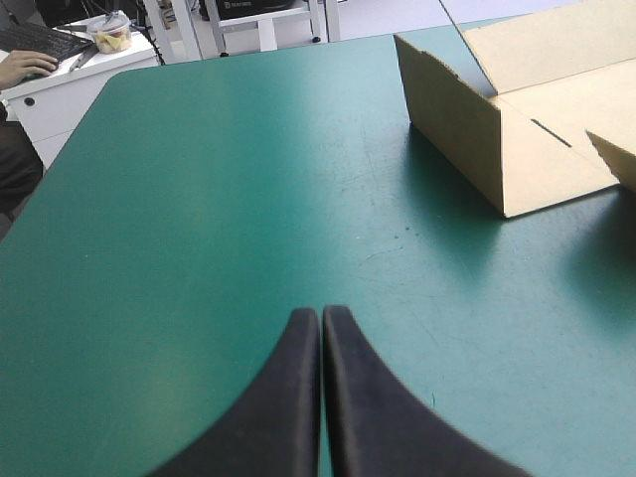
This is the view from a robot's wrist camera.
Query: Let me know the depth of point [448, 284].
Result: 34.5 cm
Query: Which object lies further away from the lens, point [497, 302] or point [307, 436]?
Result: point [497, 302]
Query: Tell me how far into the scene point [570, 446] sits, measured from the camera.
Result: 25.7 cm
